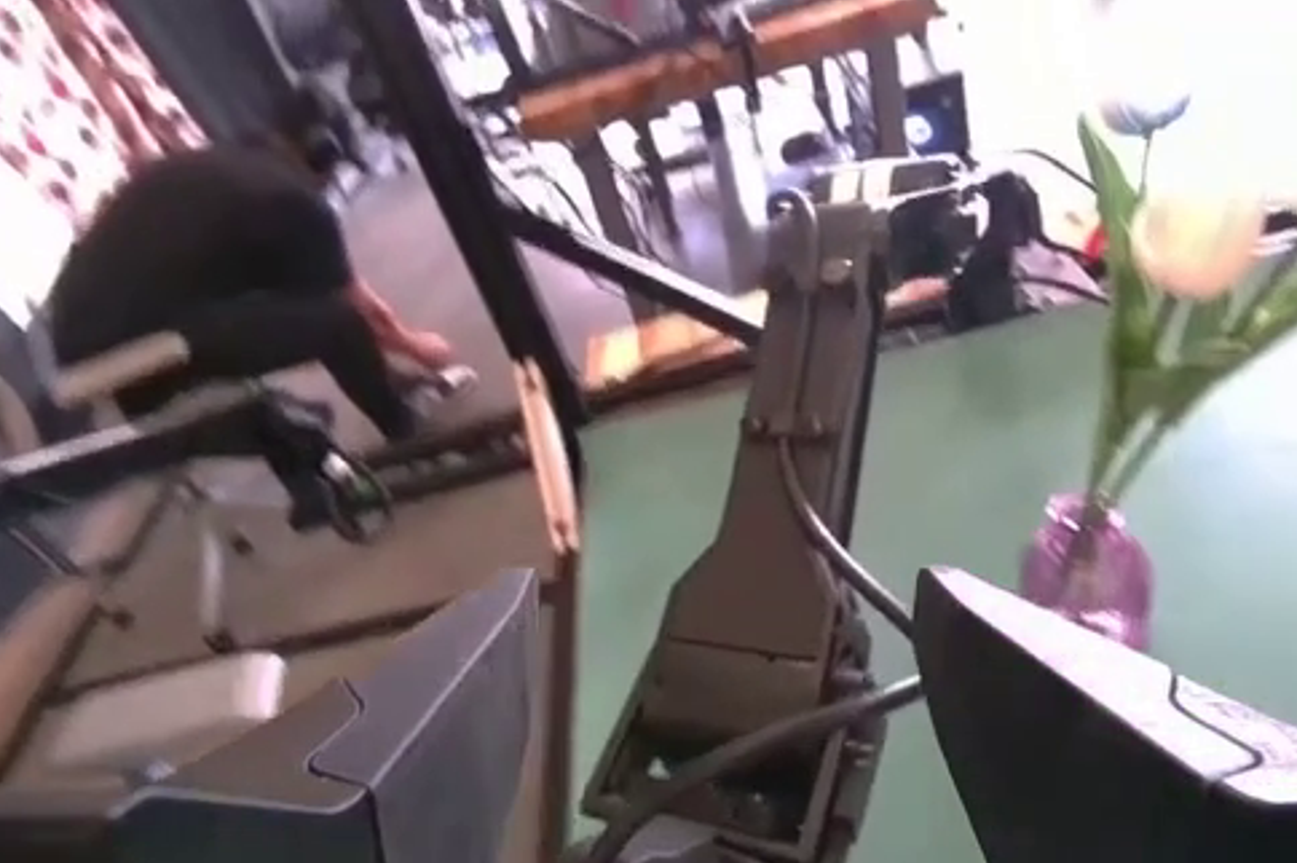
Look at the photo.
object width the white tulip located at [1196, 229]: 3.3 centimeters
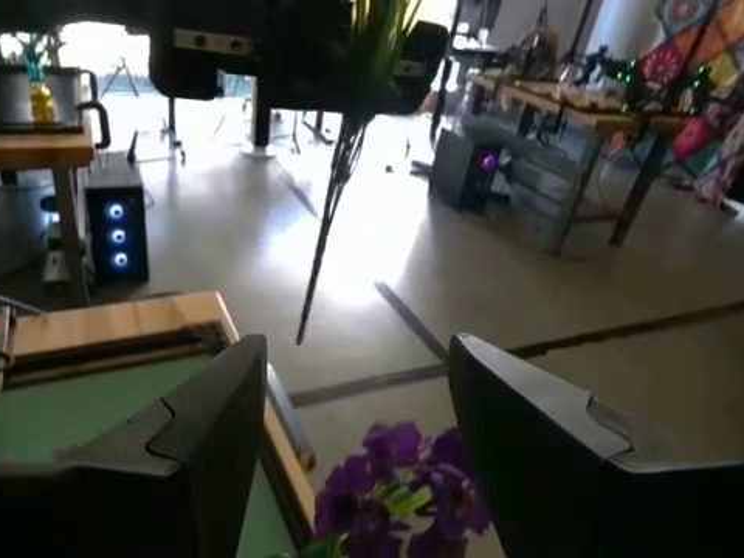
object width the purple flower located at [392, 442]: 2.4 centimeters
